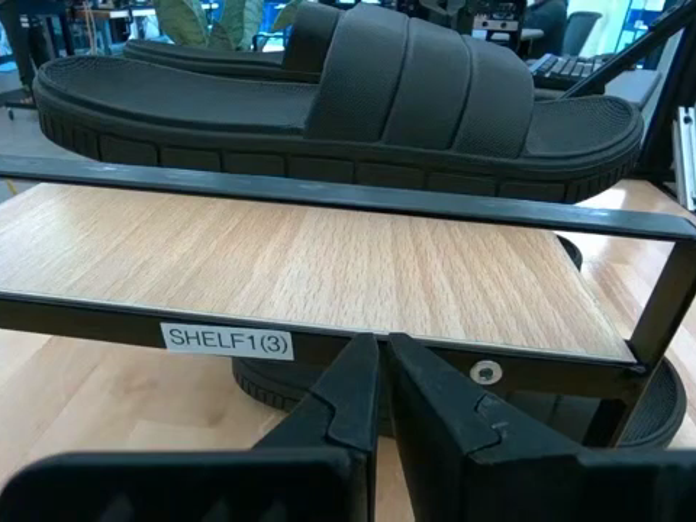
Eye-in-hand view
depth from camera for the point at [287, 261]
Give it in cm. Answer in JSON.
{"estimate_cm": 14.3}

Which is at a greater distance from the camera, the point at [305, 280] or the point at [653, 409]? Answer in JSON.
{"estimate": "point at [653, 409]"}

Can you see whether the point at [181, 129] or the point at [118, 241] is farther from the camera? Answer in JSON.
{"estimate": "point at [181, 129]"}

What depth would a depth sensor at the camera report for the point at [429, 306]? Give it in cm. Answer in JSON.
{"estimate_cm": 12.8}

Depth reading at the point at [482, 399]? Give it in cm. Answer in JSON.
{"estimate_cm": 7.3}

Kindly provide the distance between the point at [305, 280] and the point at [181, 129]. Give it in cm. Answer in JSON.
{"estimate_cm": 8.0}

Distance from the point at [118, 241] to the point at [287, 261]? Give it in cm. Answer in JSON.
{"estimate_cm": 5.5}

